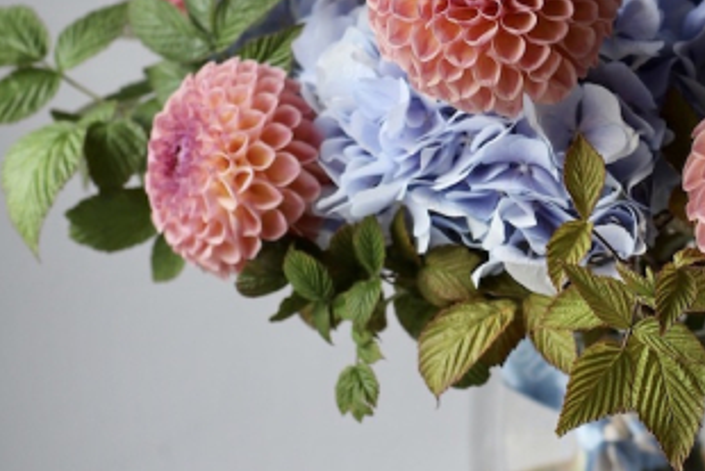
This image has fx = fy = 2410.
What would the blue hydrangea flower at (x=471, y=149) measure tip to tip in inches?
6.3 inches.
